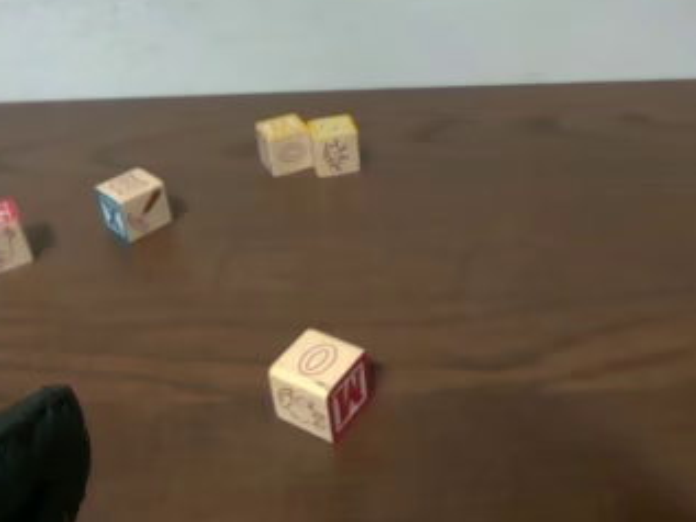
Prompt: Determine whether the block at (321,373) is narrower than 2.8 in. Reply YES or NO.
Response: YES.

